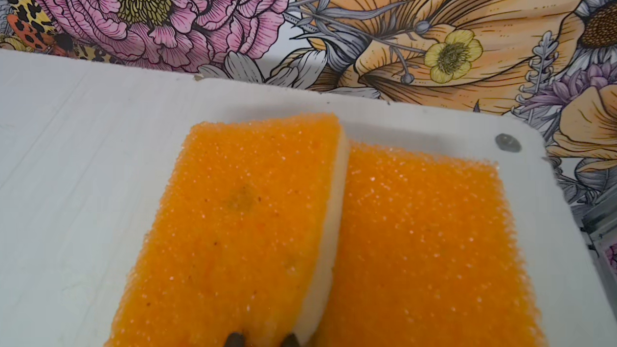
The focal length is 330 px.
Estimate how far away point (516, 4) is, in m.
0.330
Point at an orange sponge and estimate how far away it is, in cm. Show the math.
Position in the image: (236, 233)
Opposite edges: (139, 256), (303, 311)
Size in pixels = √((303 - 139)² + (311 - 256)²) = 173 px
Actual size ≈ 5.9 cm
Distance from the camera = focal length × actual size / size in pixels = 330 × 5.9 / 173 = 11.3 cm
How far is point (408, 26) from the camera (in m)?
0.364
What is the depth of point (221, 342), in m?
0.098
